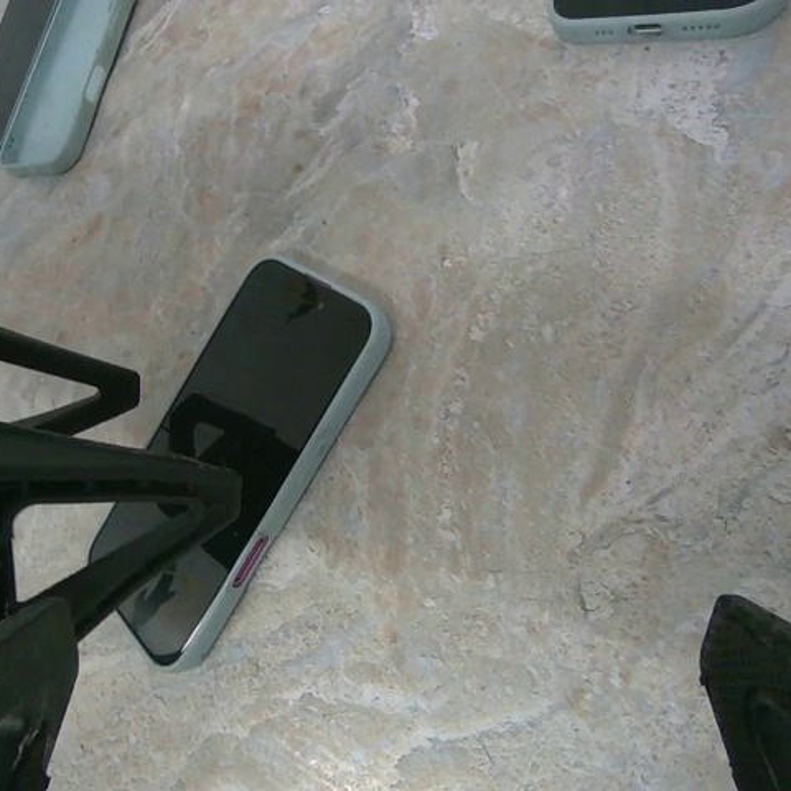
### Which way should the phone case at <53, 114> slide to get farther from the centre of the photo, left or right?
left

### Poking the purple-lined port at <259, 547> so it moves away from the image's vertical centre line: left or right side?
right

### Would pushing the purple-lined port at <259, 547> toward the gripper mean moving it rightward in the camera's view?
yes

